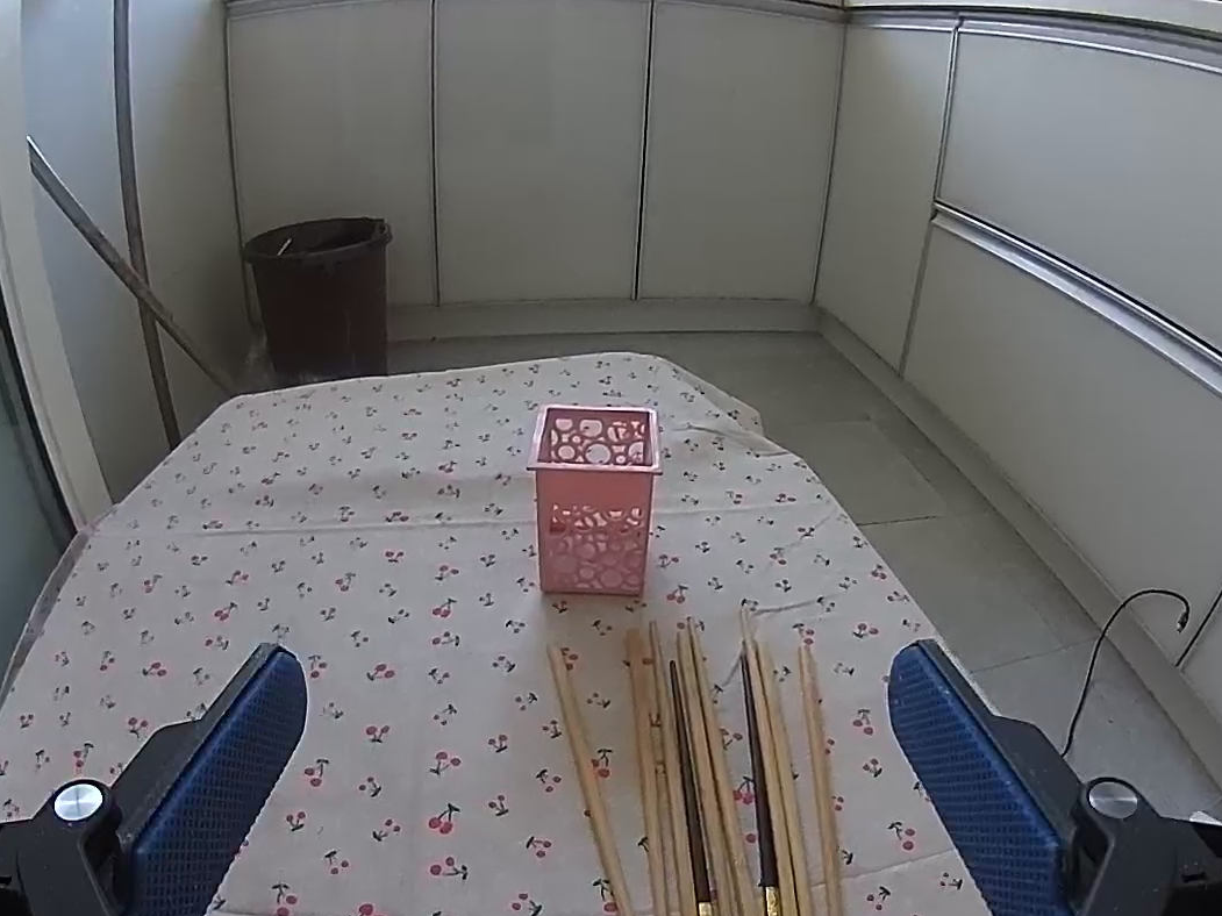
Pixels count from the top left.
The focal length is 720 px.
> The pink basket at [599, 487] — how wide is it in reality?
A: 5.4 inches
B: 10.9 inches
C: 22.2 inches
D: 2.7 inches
D
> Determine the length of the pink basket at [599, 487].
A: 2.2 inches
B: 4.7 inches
B
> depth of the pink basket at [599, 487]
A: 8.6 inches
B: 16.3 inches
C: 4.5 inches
B
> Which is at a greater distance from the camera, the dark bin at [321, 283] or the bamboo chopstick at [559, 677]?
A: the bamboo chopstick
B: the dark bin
B
